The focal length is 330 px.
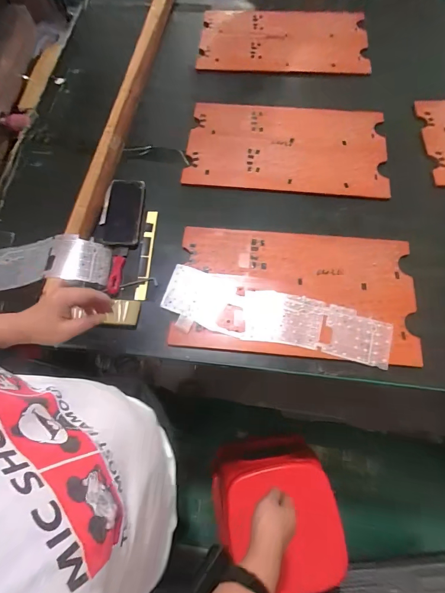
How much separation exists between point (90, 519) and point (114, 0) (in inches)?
56.96

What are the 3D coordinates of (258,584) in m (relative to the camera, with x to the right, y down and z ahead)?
(0.045, 0.355, 0.406)

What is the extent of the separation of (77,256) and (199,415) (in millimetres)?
911

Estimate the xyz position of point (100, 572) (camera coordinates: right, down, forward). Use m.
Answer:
(-0.086, 0.194, 0.232)

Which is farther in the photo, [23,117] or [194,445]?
[194,445]

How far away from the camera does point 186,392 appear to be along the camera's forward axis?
1.312 metres

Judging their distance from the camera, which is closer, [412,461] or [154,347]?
[154,347]

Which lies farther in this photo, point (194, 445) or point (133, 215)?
point (194, 445)

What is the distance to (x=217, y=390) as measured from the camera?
1.294 m

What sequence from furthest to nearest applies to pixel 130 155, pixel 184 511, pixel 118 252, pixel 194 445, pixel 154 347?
pixel 194 445, pixel 184 511, pixel 130 155, pixel 118 252, pixel 154 347

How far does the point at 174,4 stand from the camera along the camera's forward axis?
1040 millimetres

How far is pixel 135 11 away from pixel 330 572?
164.1 centimetres

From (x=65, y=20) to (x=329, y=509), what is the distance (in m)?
1.640

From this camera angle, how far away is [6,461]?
0.232 m

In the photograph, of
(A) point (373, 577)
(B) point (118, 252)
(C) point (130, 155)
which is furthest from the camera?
(A) point (373, 577)

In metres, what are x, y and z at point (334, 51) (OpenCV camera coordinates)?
(0.314, -0.686, 0.923)

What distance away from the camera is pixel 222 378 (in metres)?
1.287

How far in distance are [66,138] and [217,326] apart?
0.671 metres

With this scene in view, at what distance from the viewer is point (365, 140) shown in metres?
0.787

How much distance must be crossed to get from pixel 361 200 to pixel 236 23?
0.676 m

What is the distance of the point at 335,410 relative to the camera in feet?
4.050

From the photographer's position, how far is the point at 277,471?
0.818 m

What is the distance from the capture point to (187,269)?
0.674 m
